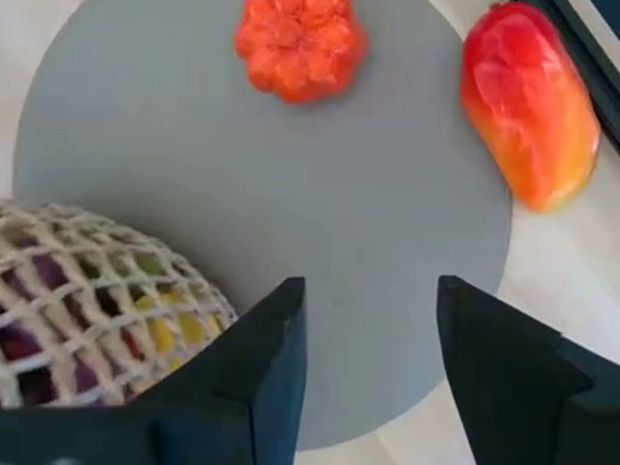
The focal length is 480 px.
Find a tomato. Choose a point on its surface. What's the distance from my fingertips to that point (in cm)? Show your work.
Where the fingertips would meet: at (373, 299), depth ~ 10.9 cm
Tomato: at (299, 33), depth ~ 27.8 cm
Forward = object depth - fingertip depth = 27.8 - 10.9 = 16.9 cm
Right of the fingertips ~ -2.6 cm
Down from the fingertips ~ -12.4 cm
Distance = sqrt(forward**2 + right**2 + down**2) = sqrt(16.9**2 + (-2.6)**2 + (-12.4)**2) = 21.1 cm
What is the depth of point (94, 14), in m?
0.354
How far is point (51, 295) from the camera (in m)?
0.222
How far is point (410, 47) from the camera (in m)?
0.316
